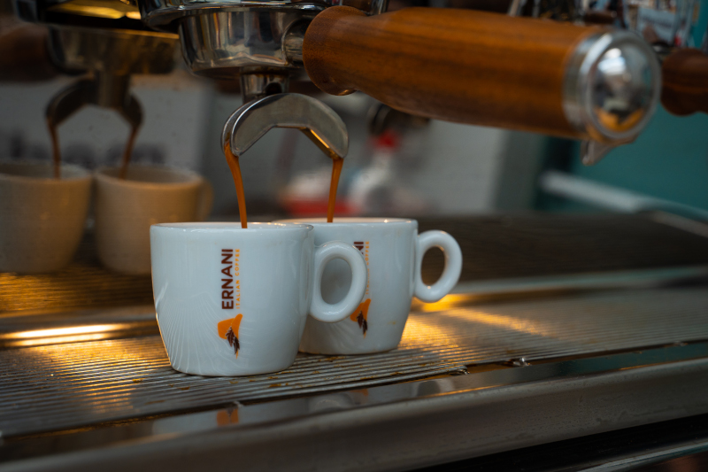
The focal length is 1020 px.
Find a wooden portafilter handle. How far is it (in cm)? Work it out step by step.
Pixel: (488, 70)
Edges: (303, 43), (656, 91)
Size in the image = √((656 − 303)² + (91 − 43)²) = 356 px
True size ≈ 11.4 cm
Depth = focal length × true size ÷ size in the image = 1020 × 11.4 ÷ 356 = 32.7 cm
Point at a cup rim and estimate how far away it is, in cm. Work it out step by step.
Pixel: (230, 227)
Edges: (150, 227), (311, 227)
Size in the image = 311 − 150 = 161 px
True size ≈ 6.8 cm
Depth = focal length × true size ÷ size in the image = 1020 × 6.8 ÷ 161 = 43.1 cm
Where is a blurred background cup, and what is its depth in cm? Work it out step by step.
Pixel: (143, 211)
Edges: (96, 243), (197, 174)
Size in the image = √((197 − 96)² + (243 − 174)²) = 122 px
True size ≈ 6.2 cm
Depth = focal length × true size ÷ size in the image = 1020 × 6.2 ÷ 122 = 51.8 cm
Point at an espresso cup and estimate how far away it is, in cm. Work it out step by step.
Pixel: (243, 292)
Edges: (155, 305), (365, 276)
Size in the image = √((365 − 155)² + (305 − 276)²) = 212 px
True size ≈ 8.5 cm
Depth = focal length × true size ÷ size in the image = 1020 × 8.5 ÷ 212 = 40.9 cm
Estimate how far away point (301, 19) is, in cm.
41.5
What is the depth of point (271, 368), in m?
0.41
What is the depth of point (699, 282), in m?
0.67
